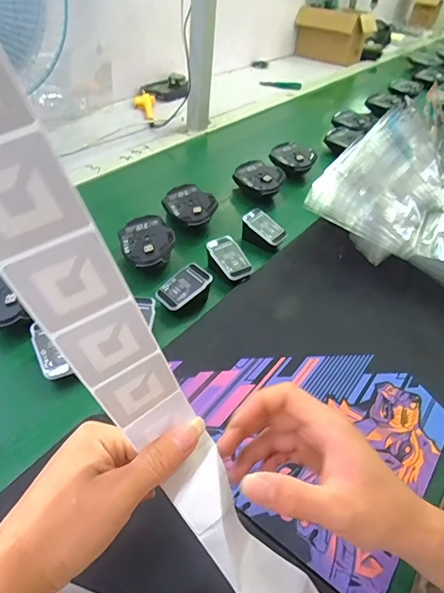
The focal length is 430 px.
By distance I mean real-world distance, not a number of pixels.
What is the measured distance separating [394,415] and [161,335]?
0.285m

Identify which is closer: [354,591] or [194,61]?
[354,591]

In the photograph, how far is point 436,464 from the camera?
0.429 meters

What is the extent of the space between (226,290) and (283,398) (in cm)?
31.4

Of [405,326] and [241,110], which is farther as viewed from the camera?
[241,110]

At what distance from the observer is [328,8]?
61.10 inches

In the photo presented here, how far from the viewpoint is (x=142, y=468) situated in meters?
0.243

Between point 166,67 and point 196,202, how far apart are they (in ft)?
2.370

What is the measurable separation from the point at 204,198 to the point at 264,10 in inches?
43.94

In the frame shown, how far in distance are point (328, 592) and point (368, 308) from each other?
34.5cm

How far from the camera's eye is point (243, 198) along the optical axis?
0.778 metres

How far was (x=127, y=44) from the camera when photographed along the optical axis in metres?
1.145

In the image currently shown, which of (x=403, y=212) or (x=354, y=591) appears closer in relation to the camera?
(x=354, y=591)

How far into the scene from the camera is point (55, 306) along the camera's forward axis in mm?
191

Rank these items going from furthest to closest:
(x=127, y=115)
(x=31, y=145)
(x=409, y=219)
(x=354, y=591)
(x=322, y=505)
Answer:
1. (x=127, y=115)
2. (x=409, y=219)
3. (x=354, y=591)
4. (x=322, y=505)
5. (x=31, y=145)

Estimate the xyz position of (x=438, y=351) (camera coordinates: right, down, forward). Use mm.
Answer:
(274, 70, 541)

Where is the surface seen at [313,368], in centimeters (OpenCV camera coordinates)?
(10.6, 8.4, 49.9)

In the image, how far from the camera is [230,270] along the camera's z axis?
0.586 m

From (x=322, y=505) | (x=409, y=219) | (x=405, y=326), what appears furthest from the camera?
(x=409, y=219)

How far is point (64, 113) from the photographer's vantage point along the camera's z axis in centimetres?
95.7

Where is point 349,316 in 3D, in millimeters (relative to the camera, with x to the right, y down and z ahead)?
(169, 26, 568)

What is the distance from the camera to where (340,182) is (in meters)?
0.589

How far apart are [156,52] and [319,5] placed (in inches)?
31.74
